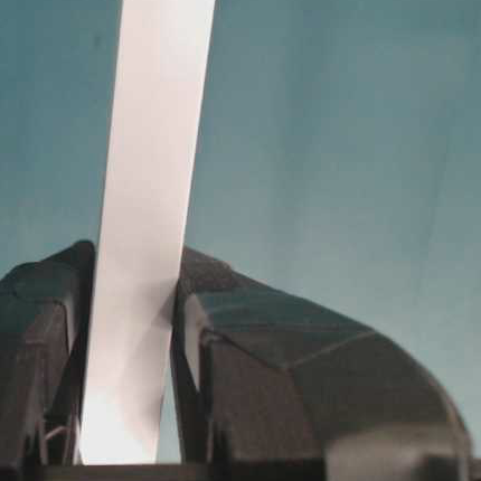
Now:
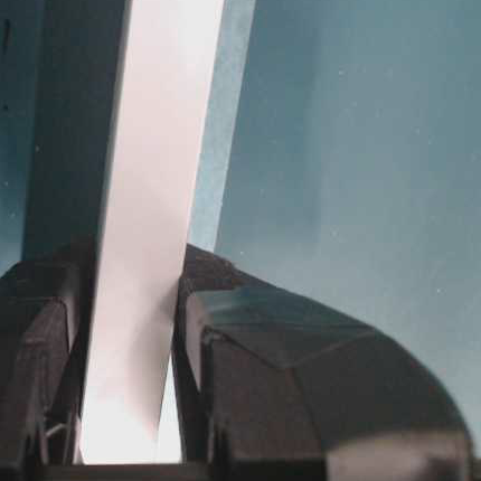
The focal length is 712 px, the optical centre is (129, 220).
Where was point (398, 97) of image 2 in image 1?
[268, 87]
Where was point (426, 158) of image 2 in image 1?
[282, 113]
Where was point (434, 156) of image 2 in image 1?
[286, 112]
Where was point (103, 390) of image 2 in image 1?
moved
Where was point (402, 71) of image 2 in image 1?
[269, 75]
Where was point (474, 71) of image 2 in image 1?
[300, 74]
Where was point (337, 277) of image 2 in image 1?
[246, 167]
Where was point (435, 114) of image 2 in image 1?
[285, 93]
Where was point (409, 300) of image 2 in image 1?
[279, 177]
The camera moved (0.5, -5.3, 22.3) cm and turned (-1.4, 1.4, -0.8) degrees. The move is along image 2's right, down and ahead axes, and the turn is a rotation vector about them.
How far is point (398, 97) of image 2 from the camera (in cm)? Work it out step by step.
Same point in image 1: (268, 87)
Lens distortion: small
With the camera's turn undone = (268, 87) rotated by (1.4, -1.4, 0.8) degrees = (253, 71)
Parallax in x = 253 - 398 = -145 px
Pixels from centre = 253 - 129 = 124 px
Depth = (focal length * move right - pixels from centre * move ahead) / parallax = (712 * 0.5 - 124 * 22.3) / (-145) = (356 - 2765.2) / (-145) = -2409.2 / (-145) = 16.6 cm
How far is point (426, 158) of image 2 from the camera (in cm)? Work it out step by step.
Same point in image 1: (282, 113)
Lens distortion: small
With the camera's turn undone = (282, 113) rotated by (1.4, -1.4, 0.8) degrees = (266, 98)
Parallax in x = 266 - 426 = -160 px
Pixels from centre = 266 - 129 = 137 px
Depth = (focal length * move right - pixels from centre * move ahead) / parallax = (712 * 0.5 - 137 * 22.3) / (-160) = (356 - 3055.1) / (-160) = -2699.1 / (-160) = 16.9 cm
